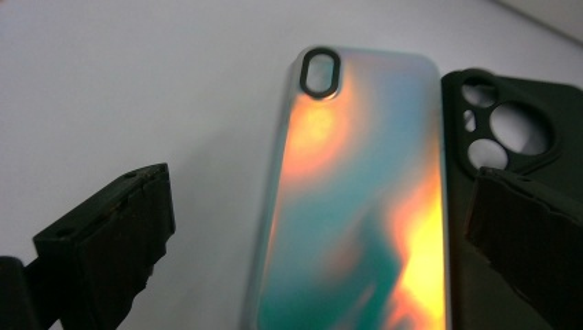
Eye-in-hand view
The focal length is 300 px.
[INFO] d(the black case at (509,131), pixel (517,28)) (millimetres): 79
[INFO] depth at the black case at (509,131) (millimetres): 149
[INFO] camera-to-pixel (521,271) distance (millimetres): 64
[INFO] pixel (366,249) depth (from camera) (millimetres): 125
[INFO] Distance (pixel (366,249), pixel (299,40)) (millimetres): 122
